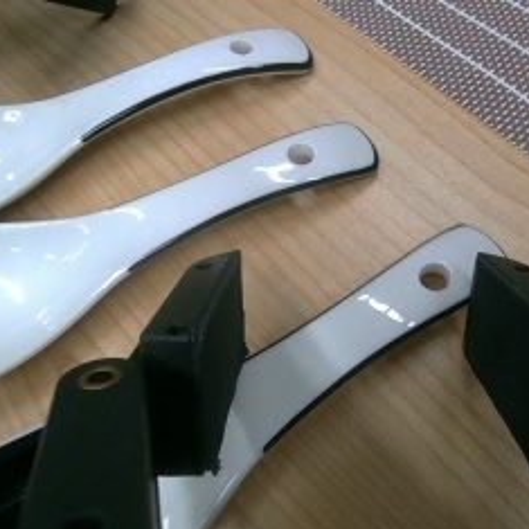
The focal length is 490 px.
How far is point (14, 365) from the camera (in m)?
0.108
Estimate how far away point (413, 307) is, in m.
0.110
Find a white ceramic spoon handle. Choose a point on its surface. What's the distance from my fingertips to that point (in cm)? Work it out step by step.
Where the fingertips would meet: at (346, 298), depth ≈ 11.2 cm
White ceramic spoon handle: at (259, 50), depth ≈ 13.9 cm
Forward = object depth - fingertip depth = 13.9 - 11.2 = 2.7 cm
Right of the fingertips ≈ -2.2 cm
Down from the fingertips ≈ -6.9 cm
Distance = √(forward² + right² + down²) = √(2.7² + (-2.2)² + (-6.9)²) = 7.7 cm
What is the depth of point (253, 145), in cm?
13.7
